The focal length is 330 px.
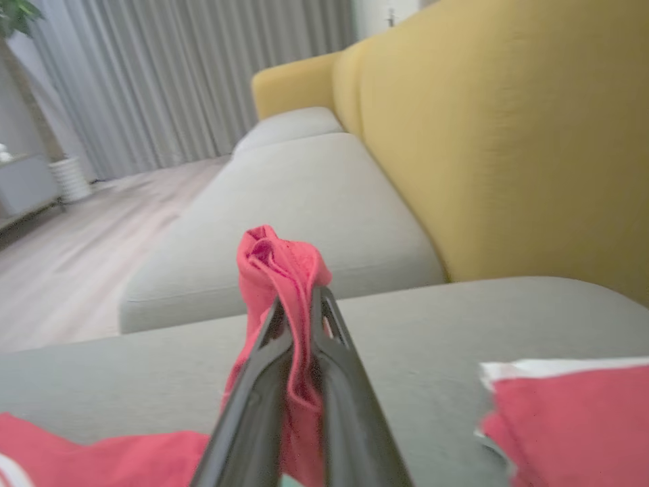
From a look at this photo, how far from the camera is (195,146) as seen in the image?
3439mm

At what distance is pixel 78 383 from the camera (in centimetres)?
30.1

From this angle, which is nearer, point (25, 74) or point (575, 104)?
point (575, 104)

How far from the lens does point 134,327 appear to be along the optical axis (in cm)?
51.5

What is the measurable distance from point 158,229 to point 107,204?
1.103 m

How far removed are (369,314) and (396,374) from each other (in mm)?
87

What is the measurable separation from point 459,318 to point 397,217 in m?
0.313

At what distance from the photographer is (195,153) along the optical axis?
346.7 cm

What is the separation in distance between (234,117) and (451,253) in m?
3.267

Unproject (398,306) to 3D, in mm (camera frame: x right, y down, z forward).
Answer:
(78, 66, 353)

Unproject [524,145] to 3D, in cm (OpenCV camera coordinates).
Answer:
(22.5, -10.9, 39.6)

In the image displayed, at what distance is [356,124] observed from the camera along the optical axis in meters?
1.508

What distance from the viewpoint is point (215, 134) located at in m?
3.397

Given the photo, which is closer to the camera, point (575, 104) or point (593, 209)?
point (575, 104)

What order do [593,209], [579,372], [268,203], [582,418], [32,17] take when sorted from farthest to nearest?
[32,17], [268,203], [593,209], [579,372], [582,418]

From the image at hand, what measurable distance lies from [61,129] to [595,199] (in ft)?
13.379

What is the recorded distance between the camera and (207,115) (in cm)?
332.3

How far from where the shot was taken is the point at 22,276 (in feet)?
5.113

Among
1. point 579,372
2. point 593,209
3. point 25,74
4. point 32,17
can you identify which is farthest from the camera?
point 25,74

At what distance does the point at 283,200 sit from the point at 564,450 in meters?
0.623

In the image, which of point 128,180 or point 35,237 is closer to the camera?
point 35,237

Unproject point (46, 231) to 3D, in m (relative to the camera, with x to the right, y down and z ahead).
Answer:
(-1.947, -0.090, 2.184)

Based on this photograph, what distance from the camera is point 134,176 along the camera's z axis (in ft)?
11.113
